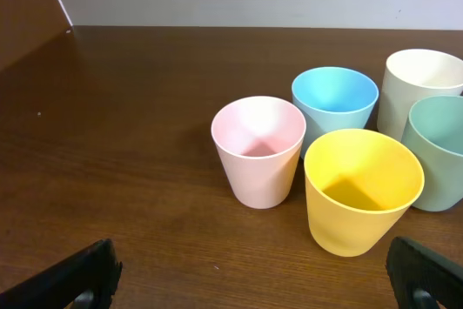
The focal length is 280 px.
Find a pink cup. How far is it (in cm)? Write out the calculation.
Location: (258, 129)
Edges: (240, 201), (265, 97)
Size in pixels = sqrt((265 - 240)^2 + (201 - 97)^2) = 107 px
Physical size ≈ 9.8 cm
Distance from the camera = focal length * physical size / size in pixels = 280 * 9.8 / 107 = 25.6 cm
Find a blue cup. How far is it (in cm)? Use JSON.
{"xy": [335, 91], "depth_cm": 29.3}
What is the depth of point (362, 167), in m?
0.23
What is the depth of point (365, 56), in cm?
47.2
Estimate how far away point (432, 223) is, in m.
0.25
